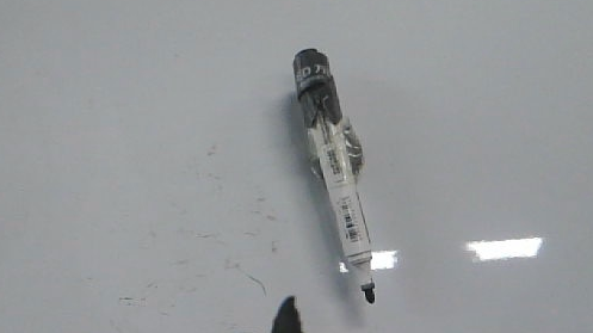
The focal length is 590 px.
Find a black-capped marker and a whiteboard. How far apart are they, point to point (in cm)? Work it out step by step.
Black-capped marker: at (334, 174), depth ~ 30.9 cm
Whiteboard: at (70, 125), depth ~ 35.1 cm
Gap across the image ~ 15.6 cm
Depth gap = 35.1 - 30.9 = 4.2 cm
Total distance = sqrt(gap across the image**2 + depth gap**2) = sqrt(15.6**2 + 4.2**2) = 16.2 cm
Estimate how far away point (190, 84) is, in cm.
34.9
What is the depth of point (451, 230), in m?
0.32
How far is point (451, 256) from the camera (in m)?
0.32
